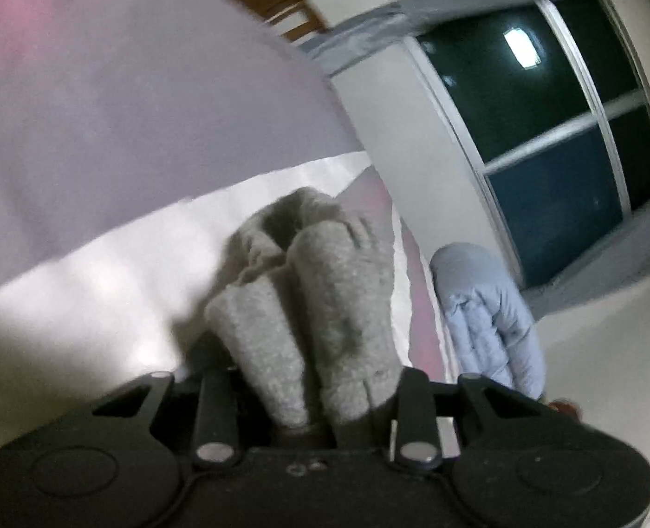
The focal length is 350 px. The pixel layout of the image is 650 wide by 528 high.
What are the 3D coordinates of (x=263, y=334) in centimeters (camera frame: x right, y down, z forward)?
(-1.7, 2.0, 9.5)

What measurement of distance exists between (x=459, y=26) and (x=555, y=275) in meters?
1.555

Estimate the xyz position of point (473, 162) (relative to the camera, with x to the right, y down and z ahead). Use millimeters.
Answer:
(778, -532, 1641)

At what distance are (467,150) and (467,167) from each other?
0.314ft

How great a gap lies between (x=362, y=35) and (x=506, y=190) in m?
1.099

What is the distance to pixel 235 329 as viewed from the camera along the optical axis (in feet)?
0.311

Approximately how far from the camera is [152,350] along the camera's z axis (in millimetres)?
103

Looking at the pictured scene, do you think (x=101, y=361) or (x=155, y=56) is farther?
(x=155, y=56)

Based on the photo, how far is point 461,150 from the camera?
160.7 cm

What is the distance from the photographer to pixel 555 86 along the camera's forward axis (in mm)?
1422

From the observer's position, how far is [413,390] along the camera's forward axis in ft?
0.287

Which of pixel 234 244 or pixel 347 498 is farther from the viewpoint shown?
pixel 234 244

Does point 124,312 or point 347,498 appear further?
point 124,312

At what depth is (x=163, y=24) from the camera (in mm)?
203

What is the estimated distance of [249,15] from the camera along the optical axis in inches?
18.63

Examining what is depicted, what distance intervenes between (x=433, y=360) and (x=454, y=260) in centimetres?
68.0

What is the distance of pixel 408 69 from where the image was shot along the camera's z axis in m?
1.488
